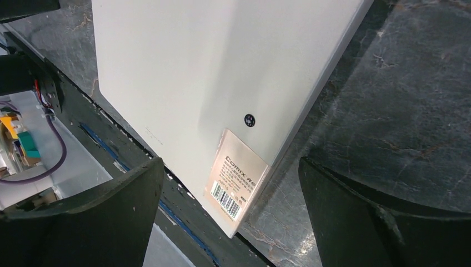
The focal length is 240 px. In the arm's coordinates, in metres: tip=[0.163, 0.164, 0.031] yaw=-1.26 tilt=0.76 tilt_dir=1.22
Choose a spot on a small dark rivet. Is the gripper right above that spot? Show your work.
Small dark rivet: pixel (249, 119)
Spot straight below the gripper: (242, 153)
Gap right in the image ≈ 0.005 m
Gap up in the image ≈ 0.025 m
Image right, in the arm's axes = (cos(yaw), sin(yaw)) = (cos(-1.26), sin(-1.26)) = (0.306, -0.952)
Image up, in the arm's axes = (-sin(yaw), cos(yaw)) = (0.952, 0.306)
Move = gap right × image right + gap up × image up = 0.005 × (0.306, -0.952) + 0.025 × (0.952, 0.306) = (0.025, 0.003) m
Target = tip + move = (0.163, 0.164) + (0.025, 0.003) = (0.188, 0.167) m
Distance to move = √(0.025² + 0.003²) = 0.025 m
Lined up (within 0.02 m)? 0.025 ≥ 0.02, so no
